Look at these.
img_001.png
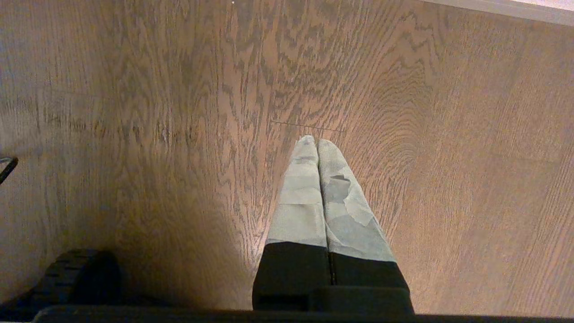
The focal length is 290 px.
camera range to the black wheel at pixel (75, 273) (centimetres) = 45.1
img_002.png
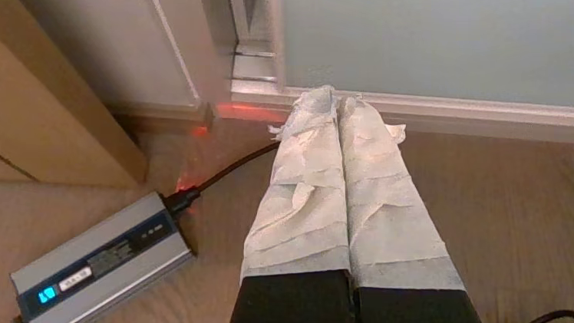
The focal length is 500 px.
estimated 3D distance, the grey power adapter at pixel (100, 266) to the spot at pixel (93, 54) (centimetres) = 27.1
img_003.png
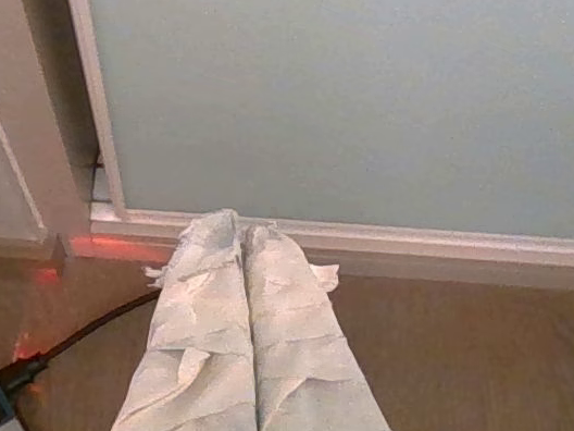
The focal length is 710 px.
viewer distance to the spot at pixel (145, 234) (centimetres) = 72.7
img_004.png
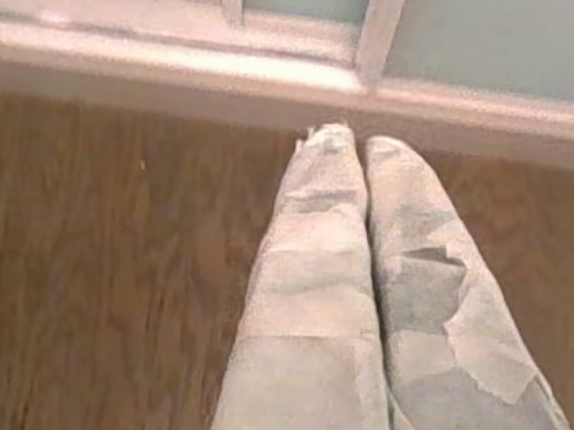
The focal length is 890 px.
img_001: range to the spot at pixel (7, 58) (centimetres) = 46.2
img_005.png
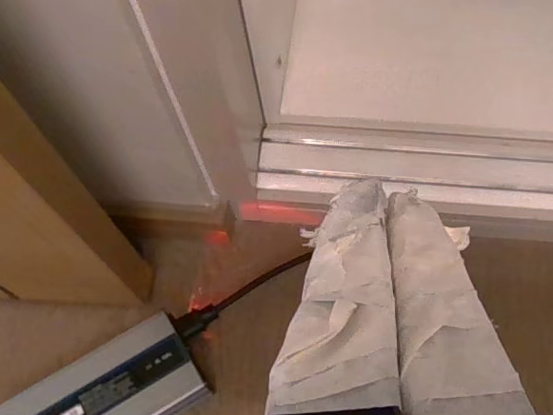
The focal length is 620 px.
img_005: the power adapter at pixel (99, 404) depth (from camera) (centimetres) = 64.9
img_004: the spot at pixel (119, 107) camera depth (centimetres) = 75.5
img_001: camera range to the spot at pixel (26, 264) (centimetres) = 57.2
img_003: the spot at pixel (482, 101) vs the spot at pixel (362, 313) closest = spot at pixel (482, 101)
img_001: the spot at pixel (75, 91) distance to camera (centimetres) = 47.8
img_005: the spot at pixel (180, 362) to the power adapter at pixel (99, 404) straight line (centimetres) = 9.2
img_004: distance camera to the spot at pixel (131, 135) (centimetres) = 74.8
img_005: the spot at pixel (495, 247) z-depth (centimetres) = 74.4
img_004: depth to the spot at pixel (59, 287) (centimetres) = 70.3
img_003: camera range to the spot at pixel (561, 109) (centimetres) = 59.1
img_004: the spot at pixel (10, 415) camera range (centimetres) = 67.0
